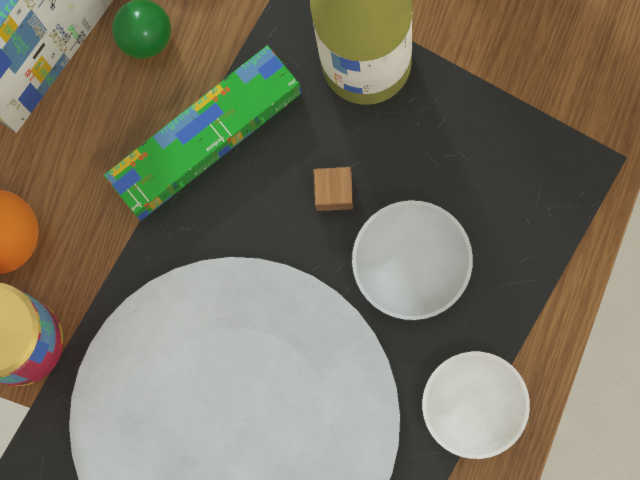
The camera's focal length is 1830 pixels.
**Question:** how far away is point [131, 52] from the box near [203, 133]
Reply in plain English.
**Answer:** It comes to 0.09m.

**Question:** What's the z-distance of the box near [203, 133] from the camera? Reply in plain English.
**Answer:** 1.49m, roughly.

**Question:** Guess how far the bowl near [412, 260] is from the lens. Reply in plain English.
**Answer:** I'd estimate 1.51m.

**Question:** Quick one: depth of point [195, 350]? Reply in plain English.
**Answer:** Its depth is about 1.50m.

